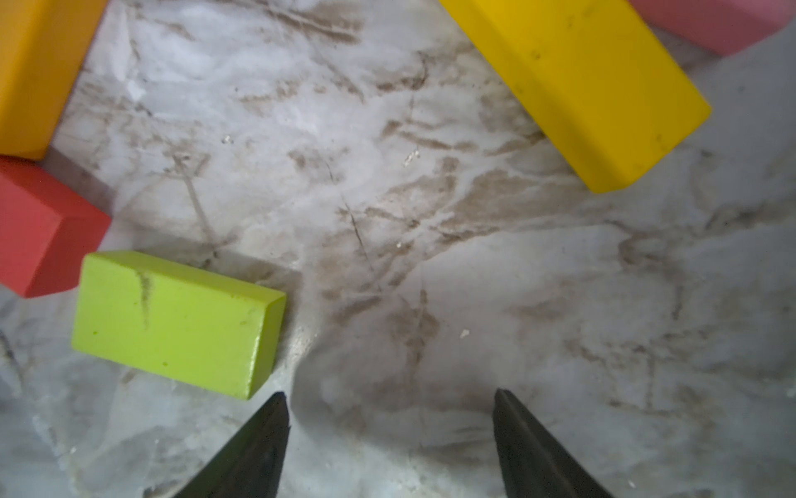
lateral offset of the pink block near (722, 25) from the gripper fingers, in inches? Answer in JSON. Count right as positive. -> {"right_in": 3.6}
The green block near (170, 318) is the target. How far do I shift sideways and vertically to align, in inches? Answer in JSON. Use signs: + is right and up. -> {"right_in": -2.7, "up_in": 1.2}
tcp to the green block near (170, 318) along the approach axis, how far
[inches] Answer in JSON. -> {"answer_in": 0.2}
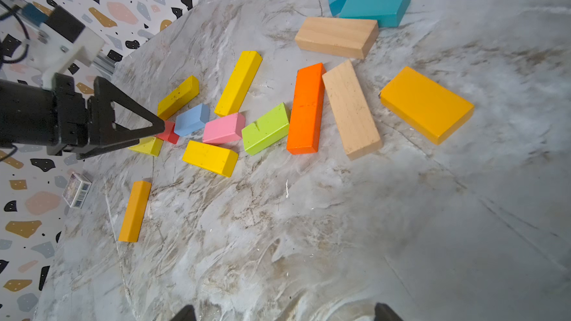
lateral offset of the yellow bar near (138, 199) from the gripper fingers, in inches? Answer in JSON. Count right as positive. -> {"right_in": -9.2}
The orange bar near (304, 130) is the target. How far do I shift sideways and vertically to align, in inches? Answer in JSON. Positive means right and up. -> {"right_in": 0.6, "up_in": 1.7}
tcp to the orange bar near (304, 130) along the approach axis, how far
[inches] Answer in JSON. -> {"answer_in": 6.0}
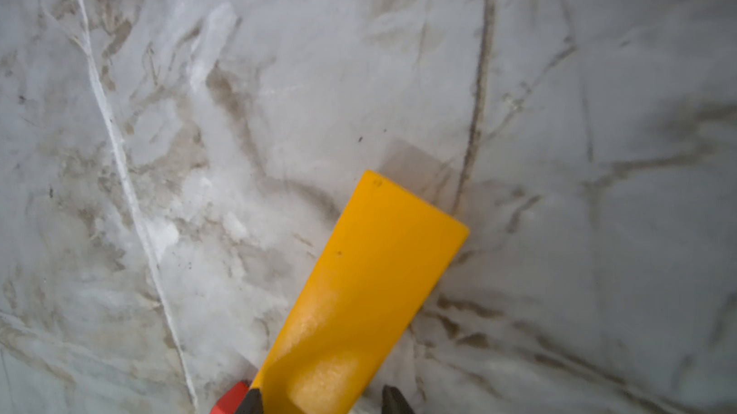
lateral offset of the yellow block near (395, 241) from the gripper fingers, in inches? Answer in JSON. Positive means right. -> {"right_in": 0.7}
